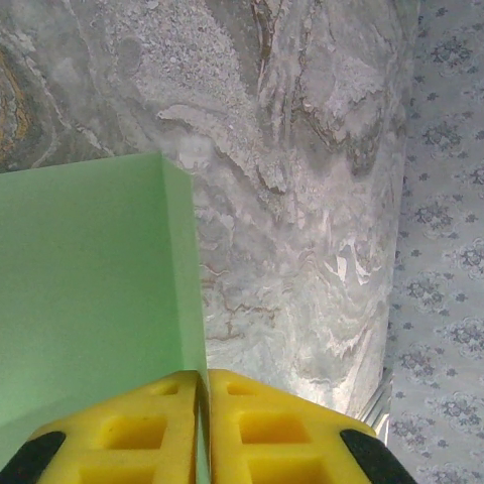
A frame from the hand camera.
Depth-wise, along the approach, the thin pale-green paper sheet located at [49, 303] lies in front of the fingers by 3.0 cm.
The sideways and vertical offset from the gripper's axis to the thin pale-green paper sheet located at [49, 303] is 4.6 cm to the left and 0.4 cm up.
